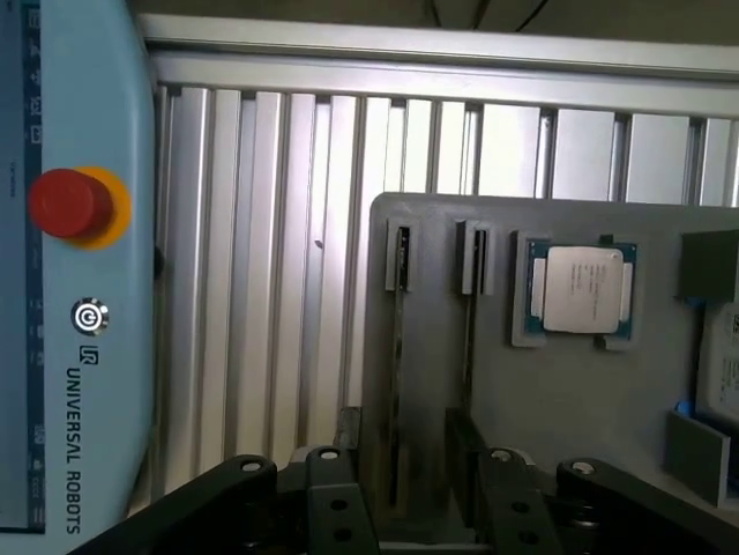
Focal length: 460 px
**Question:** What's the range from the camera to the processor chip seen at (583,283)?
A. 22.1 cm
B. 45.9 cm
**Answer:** A

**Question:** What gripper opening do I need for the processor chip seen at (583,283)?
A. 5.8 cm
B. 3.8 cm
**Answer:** B

